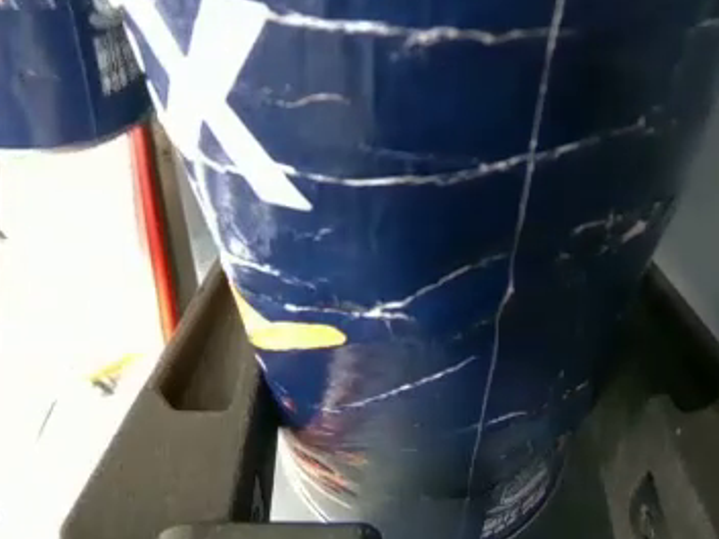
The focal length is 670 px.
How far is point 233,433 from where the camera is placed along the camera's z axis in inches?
3.26

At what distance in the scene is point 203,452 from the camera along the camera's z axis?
0.081 metres

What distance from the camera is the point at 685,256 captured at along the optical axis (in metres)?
0.198

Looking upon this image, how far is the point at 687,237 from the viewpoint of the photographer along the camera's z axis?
20.2cm

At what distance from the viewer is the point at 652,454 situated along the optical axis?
3.31 inches

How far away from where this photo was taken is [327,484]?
0.343 ft
